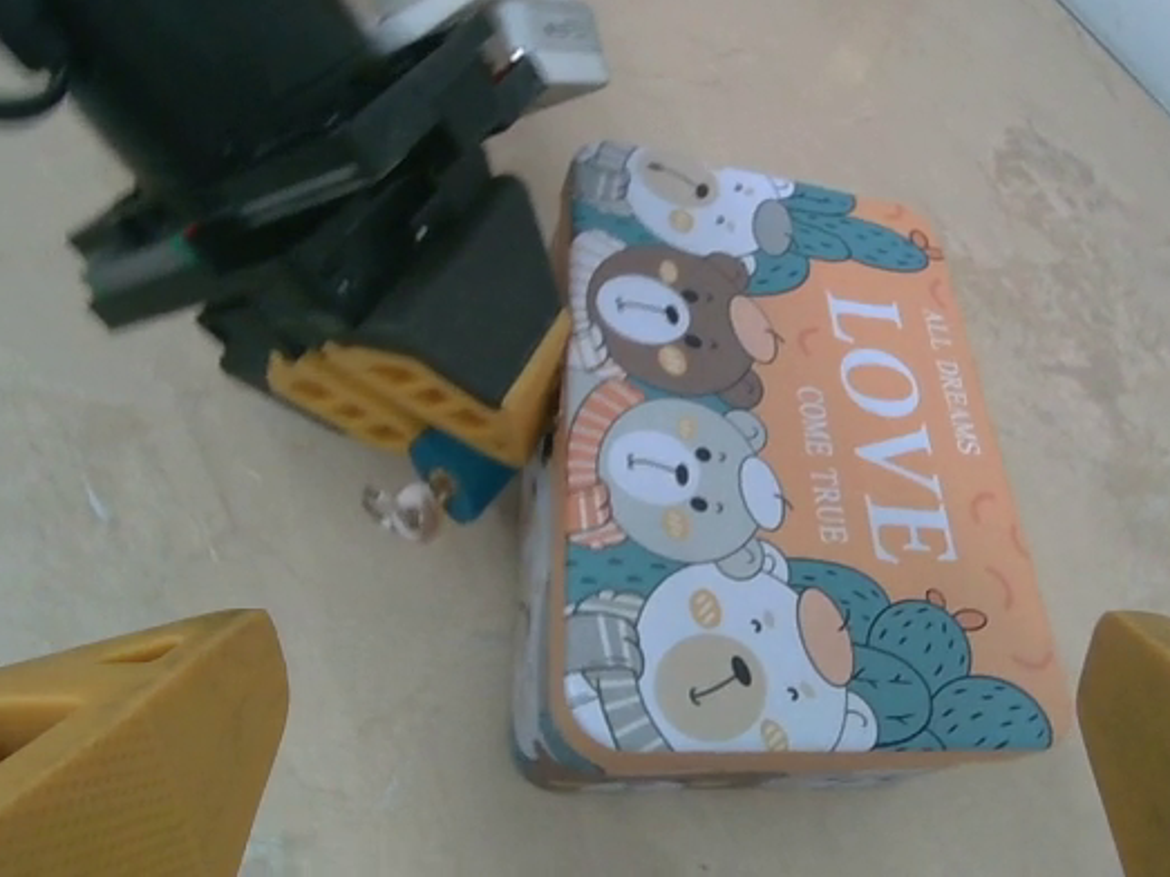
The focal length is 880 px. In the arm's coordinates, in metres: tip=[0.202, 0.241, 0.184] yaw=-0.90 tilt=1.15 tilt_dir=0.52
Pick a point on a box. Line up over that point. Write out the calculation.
Box: pixel (781, 587)
Where the gripper would land: (483, 874)
Offset right in the picture ≈ 0.054 m
Offset up in the picture ≈ 0.053 m
Picture right, in the arm's axes = (cos(yaw), sin(yaw)) = (cos(-0.90), sin(-0.90)) = (0.622, -0.783)
Picture up, in the arm's axes = (-sin(yaw), cos(yaw)) = (0.783, 0.622)
Move = offset right · picture right + offset up · picture up = 0.054 · (0.622, -0.783) + 0.053 · (0.783, 0.622) = (0.075, -0.009) m
Goal = tip + move = (0.202, 0.241) + (0.075, -0.009) = (0.277, 0.232) m
Distance to move = √(0.075² + (-0.009)²) = 0.076 m
Lined up already (within 0.02 m)? 0.076 ≥ 0.02, so no
